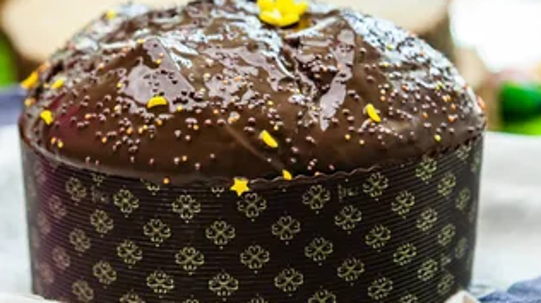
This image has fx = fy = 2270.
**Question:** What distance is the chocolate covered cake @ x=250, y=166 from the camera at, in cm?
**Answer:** around 84.3 cm

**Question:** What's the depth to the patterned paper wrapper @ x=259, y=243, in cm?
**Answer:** around 84.7 cm

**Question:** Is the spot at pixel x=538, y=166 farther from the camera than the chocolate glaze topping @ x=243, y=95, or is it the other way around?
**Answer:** the spot at pixel x=538, y=166

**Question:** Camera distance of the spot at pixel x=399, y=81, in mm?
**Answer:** around 883 mm

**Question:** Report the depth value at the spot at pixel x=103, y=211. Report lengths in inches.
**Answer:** around 34.0 in

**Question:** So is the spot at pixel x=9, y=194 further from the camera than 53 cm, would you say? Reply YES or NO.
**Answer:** YES

